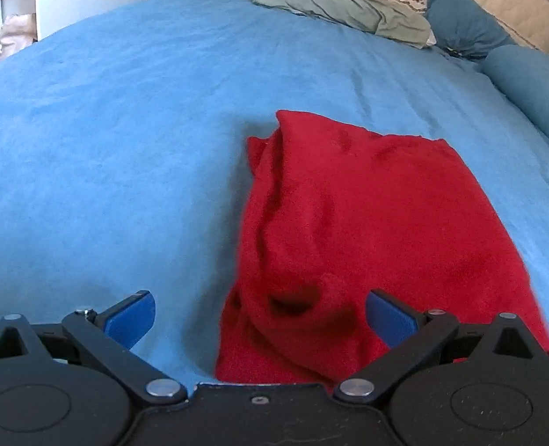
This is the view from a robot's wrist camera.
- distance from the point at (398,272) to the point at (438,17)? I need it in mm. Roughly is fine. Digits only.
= 1390
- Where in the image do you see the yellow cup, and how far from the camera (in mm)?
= No yellow cup in view
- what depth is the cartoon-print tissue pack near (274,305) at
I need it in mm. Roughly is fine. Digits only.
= Not in this picture
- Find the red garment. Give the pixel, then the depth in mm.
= (360,230), 216 mm
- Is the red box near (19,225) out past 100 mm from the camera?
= Not visible
